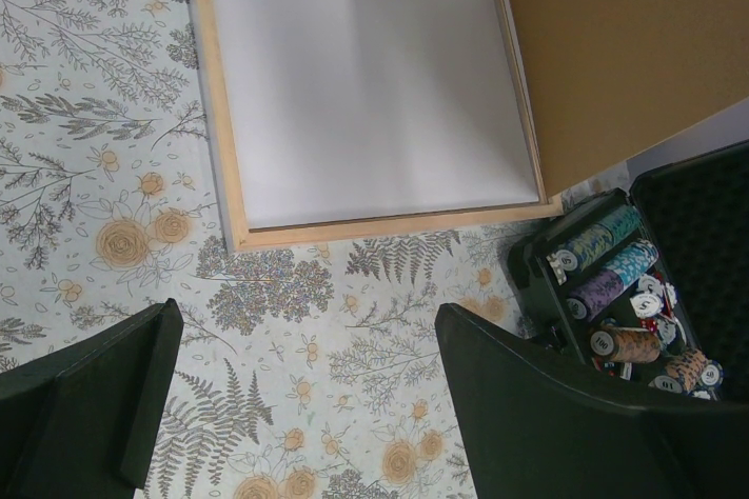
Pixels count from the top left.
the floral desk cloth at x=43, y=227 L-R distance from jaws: 0.201 m to the left.
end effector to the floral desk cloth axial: 0.148 m.
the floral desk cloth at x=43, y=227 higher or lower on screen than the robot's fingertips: Higher.
